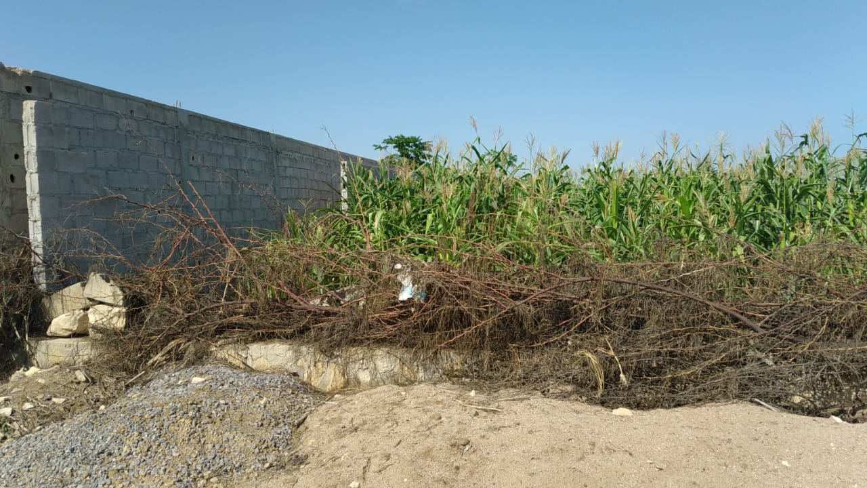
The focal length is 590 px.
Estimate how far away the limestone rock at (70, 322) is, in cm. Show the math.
Opposite edges: (47, 327), (88, 322)
Physical size ≈ 36.5 cm
Apparent size = √((88 - 47)² + (327 - 322)²) = 41 px
Depth = focal length × physical size / apparent size = 590 × 36.5 / 41 = 525.2 cm
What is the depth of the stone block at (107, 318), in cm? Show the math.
Opposite edges: (87, 320), (127, 320)
Physical size ≈ 34.3 cm
Apparent size = 127 - 87 = 40 px
Depth = focal length × physical size / apparent size = 590 × 34.3 / 40 = 505.9 cm
